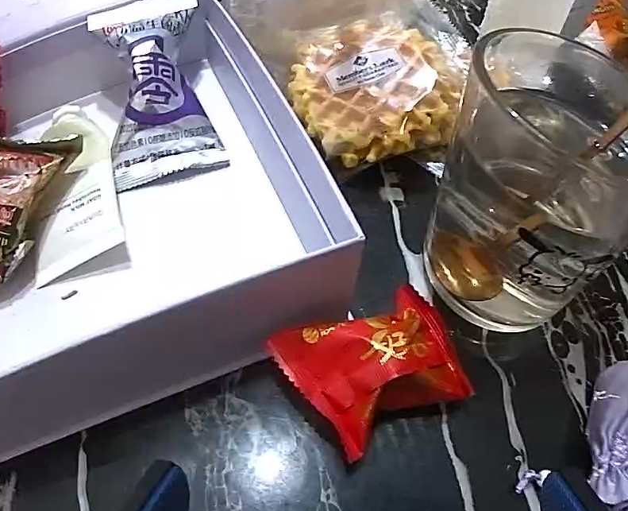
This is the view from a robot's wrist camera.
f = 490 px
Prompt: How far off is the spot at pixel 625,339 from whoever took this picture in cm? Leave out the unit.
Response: 20.7

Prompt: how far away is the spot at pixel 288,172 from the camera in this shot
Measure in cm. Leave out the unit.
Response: 21.7

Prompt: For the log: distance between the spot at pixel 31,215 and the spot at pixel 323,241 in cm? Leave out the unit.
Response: 13.9

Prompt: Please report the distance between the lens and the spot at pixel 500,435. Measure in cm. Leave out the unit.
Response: 17.8

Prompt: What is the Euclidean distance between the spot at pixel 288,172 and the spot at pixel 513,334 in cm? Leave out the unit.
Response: 12.5

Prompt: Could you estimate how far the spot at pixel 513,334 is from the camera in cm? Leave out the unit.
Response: 20.6

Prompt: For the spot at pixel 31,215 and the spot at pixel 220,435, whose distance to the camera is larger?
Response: spot at pixel 31,215

